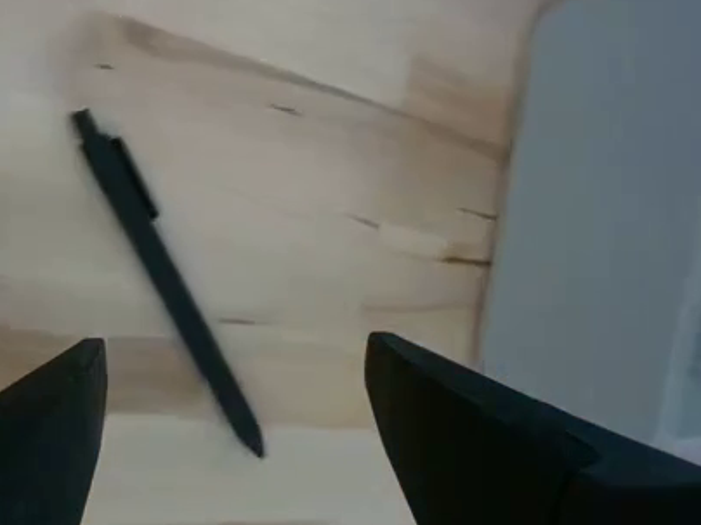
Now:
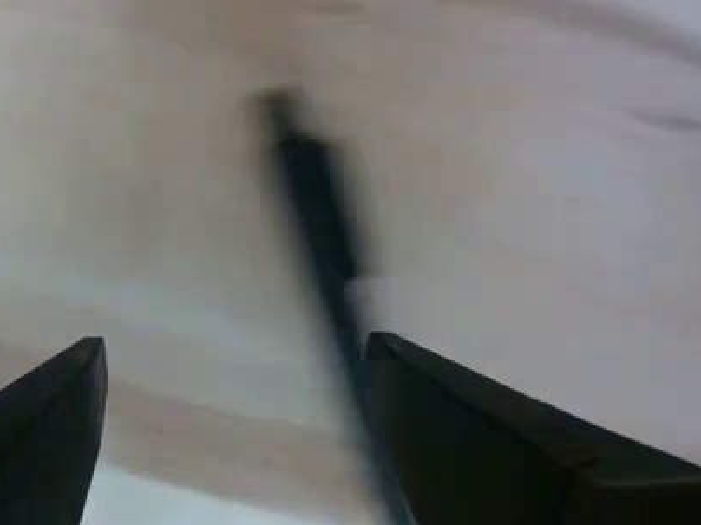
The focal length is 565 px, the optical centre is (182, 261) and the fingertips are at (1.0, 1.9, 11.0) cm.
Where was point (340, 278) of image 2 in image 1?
[148, 219]
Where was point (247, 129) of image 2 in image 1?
[65, 136]
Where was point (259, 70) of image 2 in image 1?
[62, 104]
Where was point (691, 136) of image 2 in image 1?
[299, 117]
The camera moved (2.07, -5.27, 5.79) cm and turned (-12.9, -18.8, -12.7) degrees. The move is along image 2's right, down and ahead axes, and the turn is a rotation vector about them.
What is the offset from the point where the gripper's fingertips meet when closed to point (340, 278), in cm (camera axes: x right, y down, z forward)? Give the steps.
Same point in image 1: (148, 219)
Lens distortion: small
With the camera's turn undone = (148, 219) rotated by (12.9, 18.8, 12.7) degrees = (365, 97)
Parallax in y = 97 - 278 = -181 px
Pixels from centre = 97 - 261 = -164 px
Depth = (focal length * move down - pixels from centre * move ahead) / parallax = (565 * (-5.27) - (-164) * 5.79) / (-181) = (-2977.55 - (-949.56)) / (-181) = -2027.99 / (-181) = 11.2 cm
Right of the camera = (x - centre x) * depth / focal length = (340 - 182) * 11.2 / 565 = 3.1 cm
Down from the camera = (y - centre y) * depth / focal length = (278 - 261) * 11.2 / 565 = 0.3 cm
From the fingertips = (right, down, depth) - fingertips = (3.1, 0.3, 11.2) - (1.0, 1.9, 11.0) = (2.1, -1.6, 0.2) cm
Between the fingers? maybe
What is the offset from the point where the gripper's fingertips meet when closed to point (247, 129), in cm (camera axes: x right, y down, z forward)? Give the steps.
Same point in image 1: (65, 136)
Lens distortion: small
With the camera's turn undone = (65, 136) rotated by (12.9, 18.8, 12.7) degrees = (298, -10)
Parallax in y = -10 - 129 = -139 px
Pixels from centre = -10 - 261 = -271 px
Depth = (focal length * move down - pixels from centre * move ahead) / parallax = (565 * (-5.27) - (-271) * 5.79) / (-139) = (-2977.55 - (-1569.09)) / (-139) = -1408.46 / (-139) = 10.1 cm
Right of the camera = (x - centre x) * depth / focal length = (247 - 182) * 10.1 / 565 = 1.2 cm
Down from the camera = (y - centre y) * depth / focal length = (129 - 261) * 10.1 / 565 = -2.4 cm
From the fingertips = (right, down, depth) - fingertips = (1.2, -2.4, 10.1) - (1.0, 1.9, 11.0) = (0.2, -4.3, -0.9) cm
Between the fingers? no
